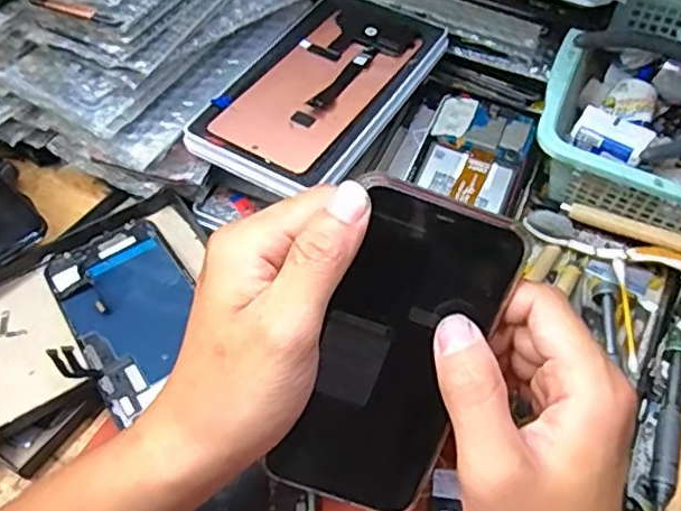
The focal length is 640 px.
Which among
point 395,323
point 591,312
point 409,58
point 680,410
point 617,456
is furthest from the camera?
point 409,58

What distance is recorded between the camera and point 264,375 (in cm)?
23.0

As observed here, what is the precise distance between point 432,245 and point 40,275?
0.853 feet

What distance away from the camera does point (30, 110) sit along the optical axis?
438mm

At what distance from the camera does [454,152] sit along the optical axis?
43.3cm

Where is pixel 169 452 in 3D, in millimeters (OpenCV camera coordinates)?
(-64, 73, 242)

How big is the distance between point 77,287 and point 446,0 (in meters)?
0.32

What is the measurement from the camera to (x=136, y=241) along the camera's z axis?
15.90 inches

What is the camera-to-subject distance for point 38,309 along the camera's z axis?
15.13 inches

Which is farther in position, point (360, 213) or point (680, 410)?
point (680, 410)

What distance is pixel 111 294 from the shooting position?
14.85 inches

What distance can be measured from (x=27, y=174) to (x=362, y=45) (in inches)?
10.08

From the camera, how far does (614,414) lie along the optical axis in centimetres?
23.5

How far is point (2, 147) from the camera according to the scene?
469 millimetres

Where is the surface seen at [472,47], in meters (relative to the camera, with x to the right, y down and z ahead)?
(0.099, -0.156, 0.475)

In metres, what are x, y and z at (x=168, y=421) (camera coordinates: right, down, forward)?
(-0.065, 0.063, 0.243)

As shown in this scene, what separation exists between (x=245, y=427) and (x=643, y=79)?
384mm

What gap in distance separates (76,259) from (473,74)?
317 millimetres

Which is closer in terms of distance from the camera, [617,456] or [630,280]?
[617,456]

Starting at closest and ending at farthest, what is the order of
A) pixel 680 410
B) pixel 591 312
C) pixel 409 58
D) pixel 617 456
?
pixel 617 456 < pixel 680 410 < pixel 591 312 < pixel 409 58

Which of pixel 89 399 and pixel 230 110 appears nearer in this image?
pixel 89 399

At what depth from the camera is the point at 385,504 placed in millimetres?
298

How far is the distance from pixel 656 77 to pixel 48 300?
42.2cm
